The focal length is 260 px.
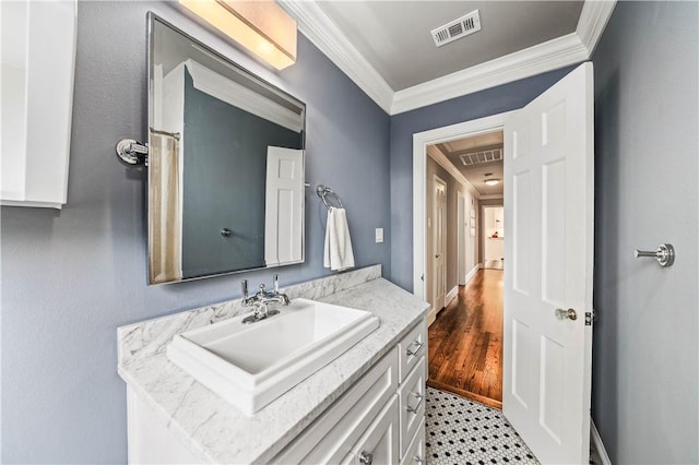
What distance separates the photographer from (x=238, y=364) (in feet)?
2.88

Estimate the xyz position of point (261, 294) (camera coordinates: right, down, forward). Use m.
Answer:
(-0.35, 0.25, 1.05)

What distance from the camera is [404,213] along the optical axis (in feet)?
7.33

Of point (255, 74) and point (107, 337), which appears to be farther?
point (255, 74)

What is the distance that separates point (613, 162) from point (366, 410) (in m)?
1.55

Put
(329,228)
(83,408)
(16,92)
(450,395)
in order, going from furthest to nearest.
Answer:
(450,395) → (329,228) → (83,408) → (16,92)

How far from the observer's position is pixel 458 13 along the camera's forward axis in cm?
142

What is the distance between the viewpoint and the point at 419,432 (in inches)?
50.0

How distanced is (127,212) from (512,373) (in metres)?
2.13

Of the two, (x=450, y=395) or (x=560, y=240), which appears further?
(x=450, y=395)

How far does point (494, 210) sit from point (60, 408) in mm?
10736

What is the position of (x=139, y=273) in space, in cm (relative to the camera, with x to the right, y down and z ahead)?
(-65, 13, 82)

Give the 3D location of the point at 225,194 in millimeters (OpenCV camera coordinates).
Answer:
(-492, -150, 1047)

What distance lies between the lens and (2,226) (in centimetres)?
61

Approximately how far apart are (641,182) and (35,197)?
6.11ft

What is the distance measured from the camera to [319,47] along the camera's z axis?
4.98 feet

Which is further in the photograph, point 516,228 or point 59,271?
point 516,228

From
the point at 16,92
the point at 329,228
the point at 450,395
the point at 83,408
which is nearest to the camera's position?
the point at 16,92

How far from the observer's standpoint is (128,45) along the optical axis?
2.62ft

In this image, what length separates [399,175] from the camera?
227 centimetres

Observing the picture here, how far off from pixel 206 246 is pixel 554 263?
1.61 m

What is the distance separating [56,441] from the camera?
26.7 inches

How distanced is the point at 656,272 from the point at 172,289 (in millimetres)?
1646
